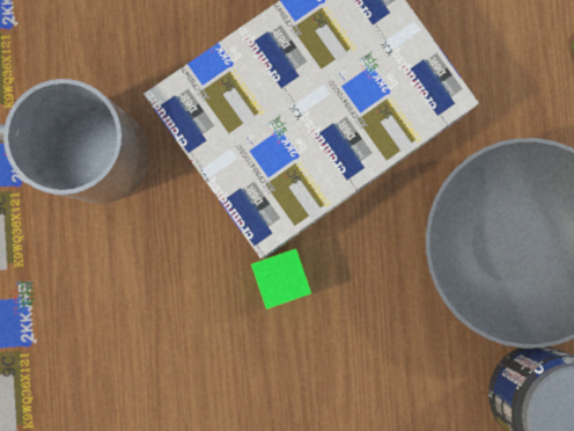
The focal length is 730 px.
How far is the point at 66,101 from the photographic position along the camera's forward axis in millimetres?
564

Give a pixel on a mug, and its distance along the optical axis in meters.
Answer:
(72, 143), 0.607 meters

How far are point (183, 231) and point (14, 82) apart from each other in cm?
105.3

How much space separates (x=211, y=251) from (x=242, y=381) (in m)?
0.109

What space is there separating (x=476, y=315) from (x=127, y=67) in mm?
349

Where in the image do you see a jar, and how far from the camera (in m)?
(559, 408), 0.494 m

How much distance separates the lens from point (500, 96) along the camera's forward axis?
607mm

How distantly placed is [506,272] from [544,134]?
0.399ft

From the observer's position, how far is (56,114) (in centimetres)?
57.7

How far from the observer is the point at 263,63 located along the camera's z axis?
1.800 feet

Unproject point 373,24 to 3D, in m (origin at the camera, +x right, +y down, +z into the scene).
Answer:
(0.065, -0.144, 0.549)

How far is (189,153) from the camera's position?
546 millimetres

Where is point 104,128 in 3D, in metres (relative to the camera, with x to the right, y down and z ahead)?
(-0.148, -0.071, 0.607)

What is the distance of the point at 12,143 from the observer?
0.520 meters

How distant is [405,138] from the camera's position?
544mm

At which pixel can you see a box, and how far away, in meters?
[311, 100], 0.547 meters

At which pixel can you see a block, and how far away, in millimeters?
[281,278], 566 millimeters

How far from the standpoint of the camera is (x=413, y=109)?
545 mm
